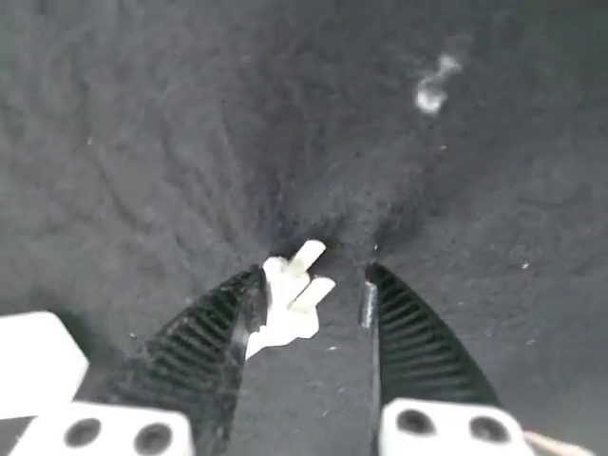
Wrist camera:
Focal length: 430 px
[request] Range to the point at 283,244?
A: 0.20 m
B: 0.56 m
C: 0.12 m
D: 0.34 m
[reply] C
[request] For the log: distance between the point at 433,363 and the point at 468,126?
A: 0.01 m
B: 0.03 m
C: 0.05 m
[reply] C
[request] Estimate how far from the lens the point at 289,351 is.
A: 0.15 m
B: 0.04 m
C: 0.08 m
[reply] A
